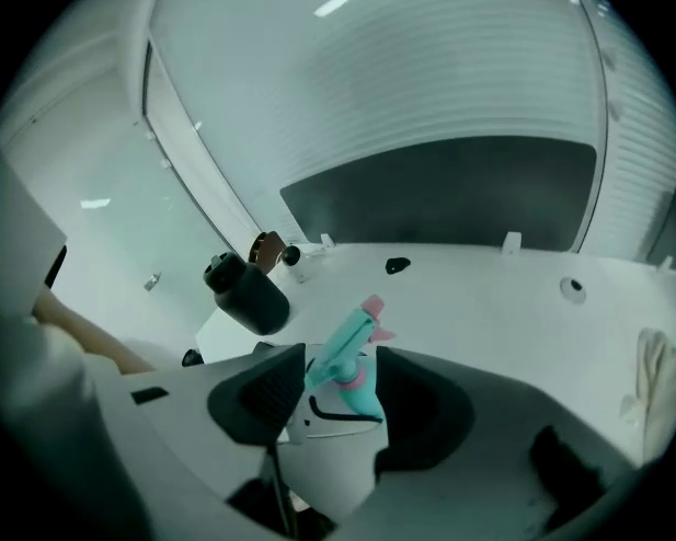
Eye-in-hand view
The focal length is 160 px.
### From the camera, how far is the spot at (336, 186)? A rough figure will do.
40cm.

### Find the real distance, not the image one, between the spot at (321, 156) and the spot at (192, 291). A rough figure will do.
162cm.

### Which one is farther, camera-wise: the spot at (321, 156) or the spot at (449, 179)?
The spot at (321, 156).

